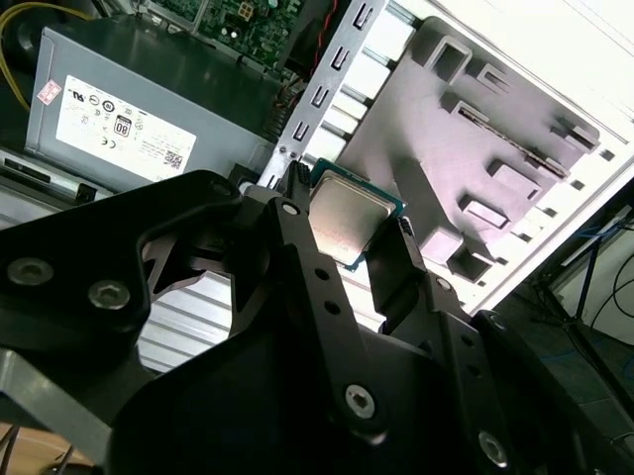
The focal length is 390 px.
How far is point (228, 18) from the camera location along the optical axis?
12.71 inches

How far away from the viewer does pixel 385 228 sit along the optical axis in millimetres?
149

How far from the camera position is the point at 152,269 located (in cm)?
9.0

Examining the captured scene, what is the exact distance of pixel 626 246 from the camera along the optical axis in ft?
4.332

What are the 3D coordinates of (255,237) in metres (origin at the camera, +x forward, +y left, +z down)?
(0.108, 0.017, 0.000)

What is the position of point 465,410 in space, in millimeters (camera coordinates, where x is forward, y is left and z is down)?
(72, -28, 32)

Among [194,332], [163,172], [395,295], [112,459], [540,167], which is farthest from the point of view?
[194,332]

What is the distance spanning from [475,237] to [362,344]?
1.392ft

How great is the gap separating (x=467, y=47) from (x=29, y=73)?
391 millimetres

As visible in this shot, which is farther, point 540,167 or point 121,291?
point 540,167

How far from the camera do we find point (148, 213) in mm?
88

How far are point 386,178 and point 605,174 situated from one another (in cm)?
23.9

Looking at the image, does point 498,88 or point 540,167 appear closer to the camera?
point 498,88

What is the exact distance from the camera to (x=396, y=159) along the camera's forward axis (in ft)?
1.339

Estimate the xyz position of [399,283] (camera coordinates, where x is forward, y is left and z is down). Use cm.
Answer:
(12.7, -2.7, 1.6)

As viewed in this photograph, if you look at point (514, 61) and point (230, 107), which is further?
point (514, 61)

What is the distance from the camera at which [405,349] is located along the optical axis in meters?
0.088

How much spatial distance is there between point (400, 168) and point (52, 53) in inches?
12.17

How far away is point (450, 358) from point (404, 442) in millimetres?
25

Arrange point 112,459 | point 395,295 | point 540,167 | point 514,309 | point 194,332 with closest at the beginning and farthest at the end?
point 112,459 < point 395,295 < point 540,167 < point 194,332 < point 514,309

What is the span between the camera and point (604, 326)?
1538 mm

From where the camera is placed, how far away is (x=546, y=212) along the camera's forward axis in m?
0.449
